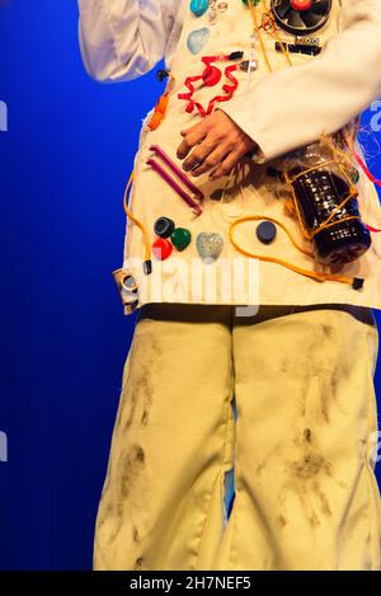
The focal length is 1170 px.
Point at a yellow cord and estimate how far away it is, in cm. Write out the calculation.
Location: (281, 261)
Edge pixels: (231, 225), (352, 285)
Apparent size = √((352 − 231)² + (285 − 225)²) = 135 px
True size ≈ 23.0 cm
Depth = focal length × true size ÷ apparent size = 1170 × 23.0 ÷ 135 = 199.3 cm
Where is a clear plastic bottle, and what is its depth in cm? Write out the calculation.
Location: (323, 205)
Edge pixels: (302, 148), (349, 261)
Apparent size = √((349 − 302)² + (261 − 148)²) = 122 px
True size ≈ 20.5 cm
Depth = focal length × true size ÷ apparent size = 1170 × 20.5 ÷ 122 = 196.6 cm
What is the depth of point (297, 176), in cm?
198.4
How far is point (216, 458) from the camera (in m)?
2.088
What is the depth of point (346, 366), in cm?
199.3
